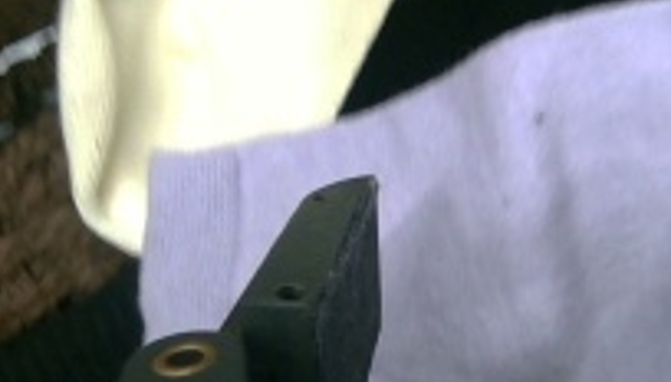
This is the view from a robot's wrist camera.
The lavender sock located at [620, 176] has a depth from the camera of 108 millimeters.
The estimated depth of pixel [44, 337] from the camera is 146 millimeters.
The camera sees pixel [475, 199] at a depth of 115 millimeters.
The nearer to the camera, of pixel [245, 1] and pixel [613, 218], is pixel [613, 218].
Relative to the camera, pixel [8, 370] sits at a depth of 146 millimeters.
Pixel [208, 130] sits 144 millimeters from the camera.
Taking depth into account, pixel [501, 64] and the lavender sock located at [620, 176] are 26 millimeters apart.
